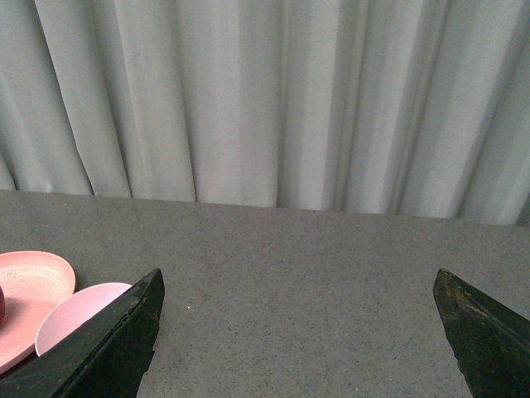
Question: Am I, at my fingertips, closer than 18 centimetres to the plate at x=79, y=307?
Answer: Nope.

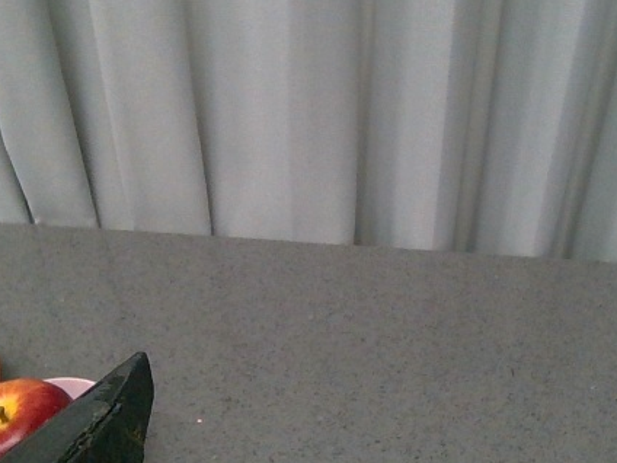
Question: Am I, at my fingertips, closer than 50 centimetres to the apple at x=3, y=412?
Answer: Yep.

